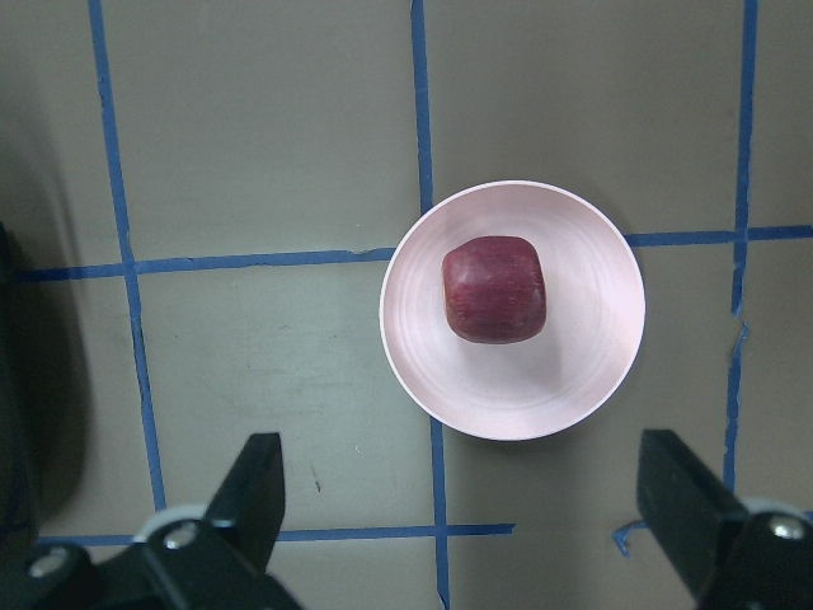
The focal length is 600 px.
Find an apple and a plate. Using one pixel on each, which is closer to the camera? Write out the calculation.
Apple: pixel (496, 301), depth ~ 38.4 cm
Plate: pixel (529, 388), depth ~ 47.1 cm
Depths: 38.4 < 47.1
Answer: apple
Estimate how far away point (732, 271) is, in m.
0.461
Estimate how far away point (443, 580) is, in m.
0.515
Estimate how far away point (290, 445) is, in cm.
49.6
